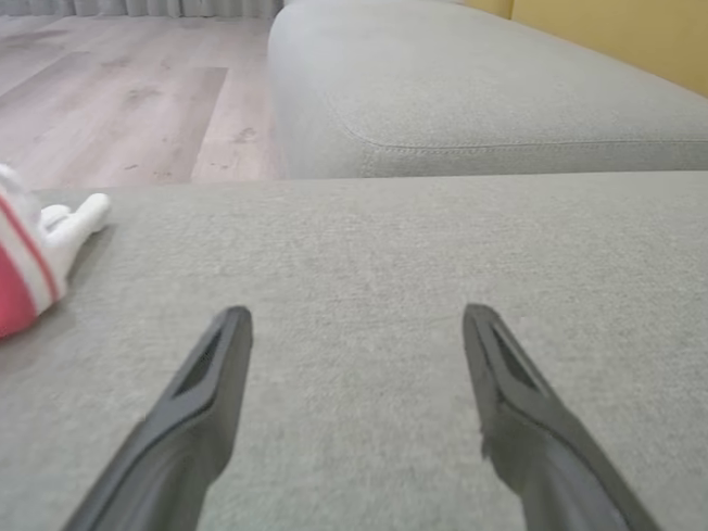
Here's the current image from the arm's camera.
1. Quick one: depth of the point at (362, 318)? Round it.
22 cm
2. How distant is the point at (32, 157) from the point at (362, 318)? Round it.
142 cm
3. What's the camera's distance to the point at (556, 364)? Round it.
20 cm
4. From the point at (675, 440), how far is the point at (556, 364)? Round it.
5 cm
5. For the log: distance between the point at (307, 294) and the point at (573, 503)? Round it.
18 cm
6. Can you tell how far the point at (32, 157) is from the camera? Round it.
134 cm
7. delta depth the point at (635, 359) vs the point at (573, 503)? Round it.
14 cm
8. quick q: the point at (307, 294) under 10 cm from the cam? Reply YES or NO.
NO
